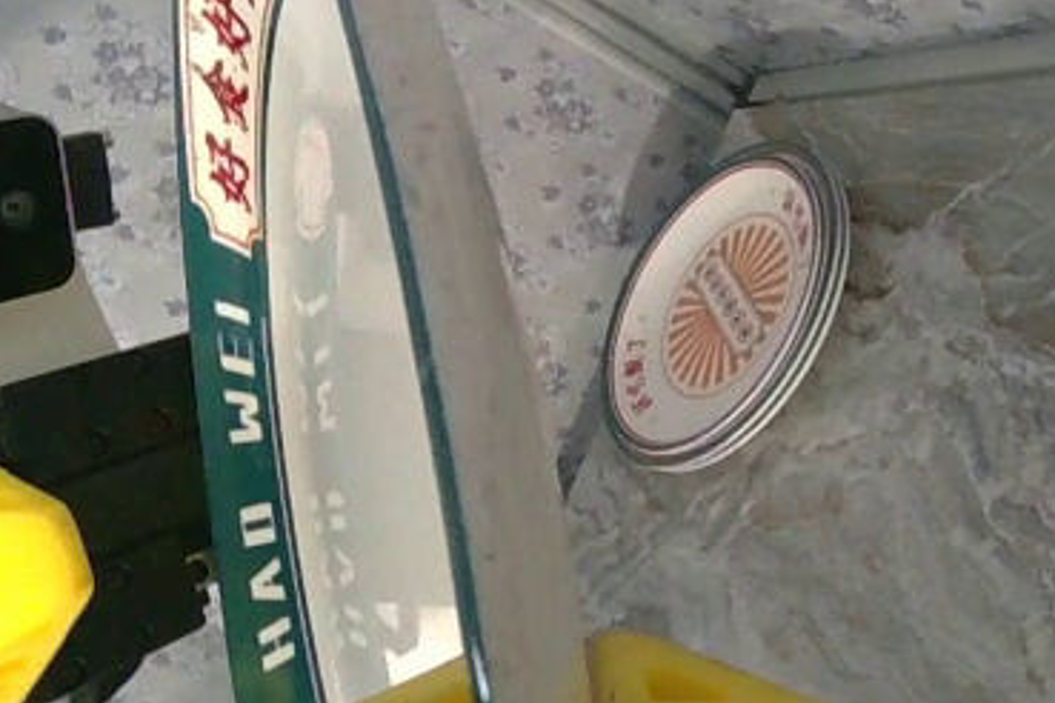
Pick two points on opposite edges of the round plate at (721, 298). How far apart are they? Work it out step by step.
True span ≈ 19.0 cm
Edge pixels: (632, 452), (806, 157)
Apparent span = √((806 - 632)² + (452 - 157)²) = 342 px
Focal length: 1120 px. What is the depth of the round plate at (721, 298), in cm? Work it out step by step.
Depth = focal length · true span / apparent span = 1120 · 19.0 / 342 = 62.2 cm
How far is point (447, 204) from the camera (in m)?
0.064
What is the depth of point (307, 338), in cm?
18.1
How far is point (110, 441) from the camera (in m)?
0.255
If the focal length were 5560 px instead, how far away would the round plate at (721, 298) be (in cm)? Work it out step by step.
Depth = focal length · true span / apparent span = 5560 · 19.0 / 342 = 308.9 cm
